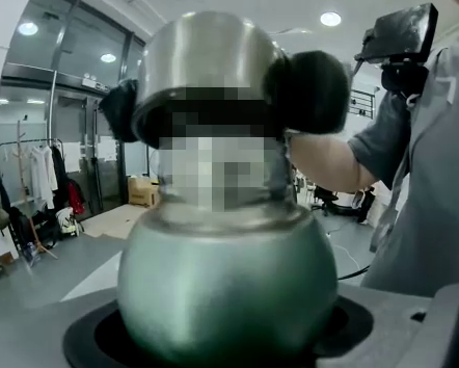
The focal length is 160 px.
deeper of the spot at pixel (351,217) and the spot at pixel (103,85) = The spot at pixel (351,217).
deeper of the spot at pixel (323,223) and the spot at pixel (98,236) = The spot at pixel (323,223).
deeper of the spot at pixel (296,267) and the spot at pixel (93,192) = The spot at pixel (93,192).
camera-to-spot at pixel (155,248) distance = 7 cm.
